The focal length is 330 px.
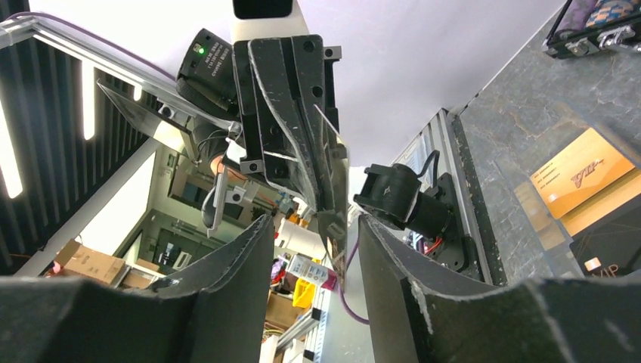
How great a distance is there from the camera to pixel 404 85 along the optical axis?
2.333 ft

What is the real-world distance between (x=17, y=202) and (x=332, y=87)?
166.83 inches

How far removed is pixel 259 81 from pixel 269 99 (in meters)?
0.015

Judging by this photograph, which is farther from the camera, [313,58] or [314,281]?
[314,281]

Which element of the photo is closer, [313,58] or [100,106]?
[313,58]

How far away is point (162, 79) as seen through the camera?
2.533 feet

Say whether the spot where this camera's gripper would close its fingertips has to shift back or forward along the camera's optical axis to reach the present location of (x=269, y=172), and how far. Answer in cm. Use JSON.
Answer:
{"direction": "forward", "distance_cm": 9.5}

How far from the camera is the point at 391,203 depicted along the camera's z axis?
0.466m

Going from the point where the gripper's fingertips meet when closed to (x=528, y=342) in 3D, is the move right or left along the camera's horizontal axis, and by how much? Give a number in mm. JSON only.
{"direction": "right", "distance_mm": 21}

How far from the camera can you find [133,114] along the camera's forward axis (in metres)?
0.828

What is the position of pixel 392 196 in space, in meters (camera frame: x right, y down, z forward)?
(0.106, 0.019, 0.469)

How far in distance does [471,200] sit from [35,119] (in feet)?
12.782

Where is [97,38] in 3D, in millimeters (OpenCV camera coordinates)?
(-504, -330, 737)

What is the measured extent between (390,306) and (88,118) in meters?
4.316

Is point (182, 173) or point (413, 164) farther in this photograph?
point (182, 173)

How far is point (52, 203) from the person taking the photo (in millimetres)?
3636

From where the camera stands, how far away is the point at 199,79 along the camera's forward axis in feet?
0.954

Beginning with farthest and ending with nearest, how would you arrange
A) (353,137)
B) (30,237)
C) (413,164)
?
(30,237), (353,137), (413,164)

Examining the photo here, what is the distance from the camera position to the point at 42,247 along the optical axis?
3750 mm

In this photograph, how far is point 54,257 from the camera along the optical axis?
3439 millimetres

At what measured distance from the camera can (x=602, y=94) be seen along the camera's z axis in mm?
367

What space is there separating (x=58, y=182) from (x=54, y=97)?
3.301 feet

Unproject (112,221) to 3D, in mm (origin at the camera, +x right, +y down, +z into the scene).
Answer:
(-2568, 476, 4027)

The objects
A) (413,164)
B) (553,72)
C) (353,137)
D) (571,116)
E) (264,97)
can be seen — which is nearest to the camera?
(264,97)

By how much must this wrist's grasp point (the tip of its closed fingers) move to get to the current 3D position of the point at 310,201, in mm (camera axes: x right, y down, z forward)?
(-4, -6, 40)

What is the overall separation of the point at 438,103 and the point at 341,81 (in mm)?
223

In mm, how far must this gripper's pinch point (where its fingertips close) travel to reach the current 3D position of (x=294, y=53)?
127
